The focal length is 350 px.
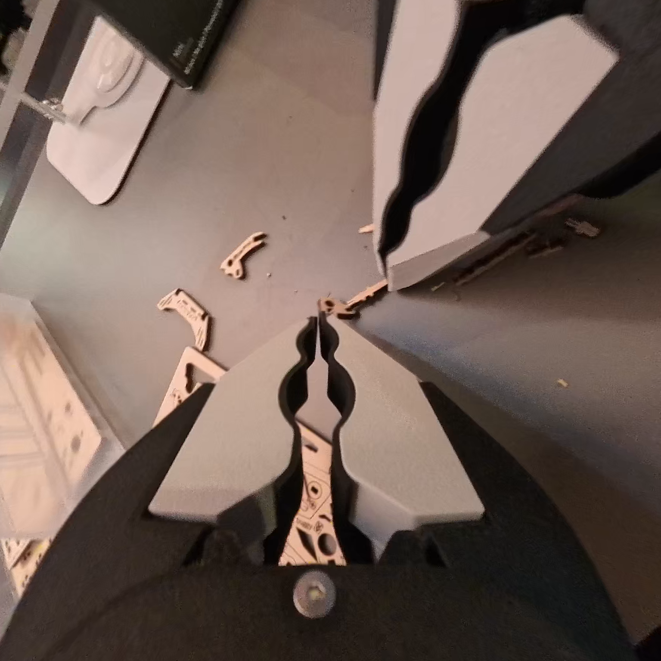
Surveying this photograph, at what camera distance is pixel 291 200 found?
20.3 centimetres

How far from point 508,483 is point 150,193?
0.986 ft

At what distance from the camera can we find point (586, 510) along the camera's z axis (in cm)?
11.8

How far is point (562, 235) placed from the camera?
0.138 meters

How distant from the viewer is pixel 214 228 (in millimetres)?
230

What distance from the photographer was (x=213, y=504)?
0.203 feet

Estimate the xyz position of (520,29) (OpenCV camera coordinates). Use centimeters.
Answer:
(3.9, -6.1, 7.7)

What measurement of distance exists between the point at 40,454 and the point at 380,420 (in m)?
0.213

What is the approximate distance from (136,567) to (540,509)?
0.071 m

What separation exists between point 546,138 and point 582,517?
0.119 m

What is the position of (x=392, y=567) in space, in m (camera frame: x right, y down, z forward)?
(0.009, 0.036, 0.050)

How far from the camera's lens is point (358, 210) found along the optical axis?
0.182 m

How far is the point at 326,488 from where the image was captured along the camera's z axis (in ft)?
0.522

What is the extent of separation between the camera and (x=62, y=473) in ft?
0.606

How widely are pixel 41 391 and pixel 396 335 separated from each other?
0.998 ft

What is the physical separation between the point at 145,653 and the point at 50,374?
321 millimetres

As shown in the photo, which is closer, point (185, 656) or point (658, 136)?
point (185, 656)

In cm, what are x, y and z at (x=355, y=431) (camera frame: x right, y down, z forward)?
(0.5, 2.4, 7.9)

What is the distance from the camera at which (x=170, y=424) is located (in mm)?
79
